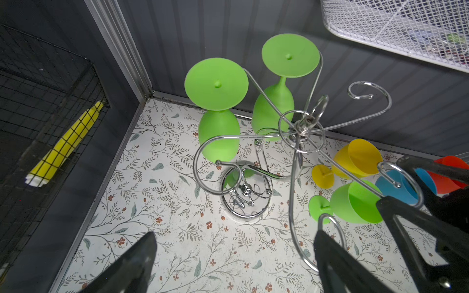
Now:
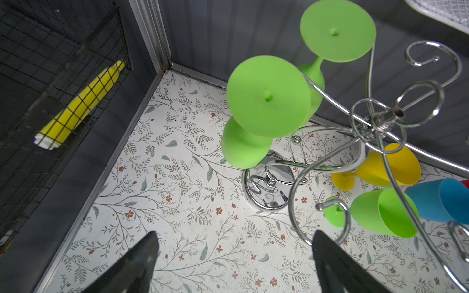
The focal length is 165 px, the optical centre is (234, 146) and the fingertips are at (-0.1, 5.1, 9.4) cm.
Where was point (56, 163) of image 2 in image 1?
[45, 198]
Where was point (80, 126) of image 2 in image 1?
[66, 163]
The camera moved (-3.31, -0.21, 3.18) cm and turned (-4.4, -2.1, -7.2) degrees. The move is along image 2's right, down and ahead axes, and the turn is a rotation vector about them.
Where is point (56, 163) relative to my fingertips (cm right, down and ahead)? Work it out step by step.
Match in image 1: (45, 198)
Lens distortion: small
Without the rotation = (45, 198) rotated by (4.4, 2.1, 7.2) degrees = (57, 160)
Shift in y = 160 - 163 = -3 px, too small to triangulate
Depth by eye ≈ 15.8 cm
Right of the camera = (x - centre x) × depth / focal length = (56 - 234) × 15.8 / 165 = -17.0 cm
Down from the camera = (y - centre y) × depth / focal length = (163 - 146) × 15.8 / 165 = 1.6 cm
From the fingertips = (right, down, depth) - fingertips = (-17.0, 1.6, 15.8) - (-0.1, 5.1, 9.4) = (-16.9, -3.5, 6.4) cm
Between the fingers? no
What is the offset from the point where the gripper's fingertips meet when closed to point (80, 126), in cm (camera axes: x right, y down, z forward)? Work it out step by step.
Match in image 1: (66, 163)
Lens distortion: small
Without the rotation = (66, 163) rotated by (4.4, 2.1, 7.2) degrees = (78, 130)
Shift in y = 130 - 126 = 4 px, too small to triangulate
Depth by eye ≈ 16.6 cm
Right of the camera ≈ -15.6 cm
Down from the camera ≈ -1.9 cm
From the fingertips = (right, down, depth) - fingertips = (-15.6, -1.9, 16.6) - (-0.1, 5.1, 9.4) = (-15.5, -7.0, 7.2) cm
Between the fingers? no
